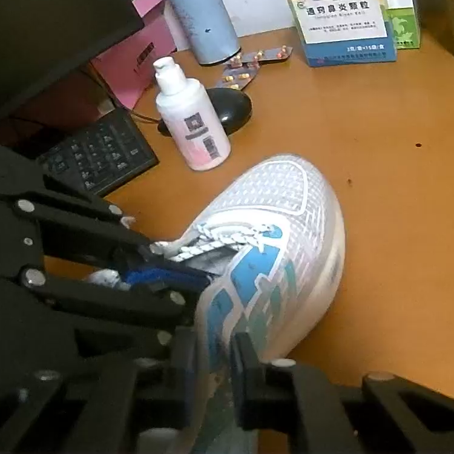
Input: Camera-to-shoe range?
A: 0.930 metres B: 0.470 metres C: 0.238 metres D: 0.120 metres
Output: C: 0.238 metres
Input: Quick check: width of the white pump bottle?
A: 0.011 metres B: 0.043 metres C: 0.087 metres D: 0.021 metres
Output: B: 0.043 metres
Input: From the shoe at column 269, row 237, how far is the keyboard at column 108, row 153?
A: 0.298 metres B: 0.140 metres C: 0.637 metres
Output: A: 0.298 metres
